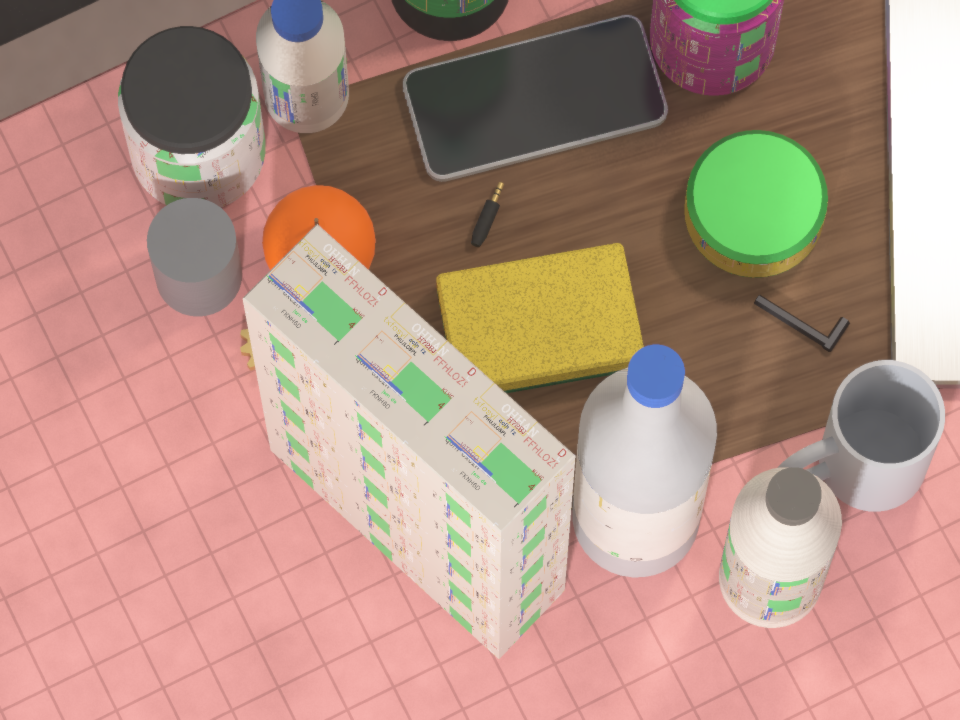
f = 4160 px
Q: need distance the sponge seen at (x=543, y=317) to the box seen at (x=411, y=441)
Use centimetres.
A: 33 cm
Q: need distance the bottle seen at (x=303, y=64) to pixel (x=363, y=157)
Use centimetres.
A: 11 cm
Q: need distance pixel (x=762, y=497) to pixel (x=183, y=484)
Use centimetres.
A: 38 cm
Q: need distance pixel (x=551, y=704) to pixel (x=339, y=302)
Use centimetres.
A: 36 cm
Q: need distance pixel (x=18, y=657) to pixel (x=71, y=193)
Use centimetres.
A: 29 cm
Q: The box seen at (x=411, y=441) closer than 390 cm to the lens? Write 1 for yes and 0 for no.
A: 1
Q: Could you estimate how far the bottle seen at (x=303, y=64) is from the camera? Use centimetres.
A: 244 cm
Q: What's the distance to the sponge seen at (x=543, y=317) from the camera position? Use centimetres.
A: 248 cm
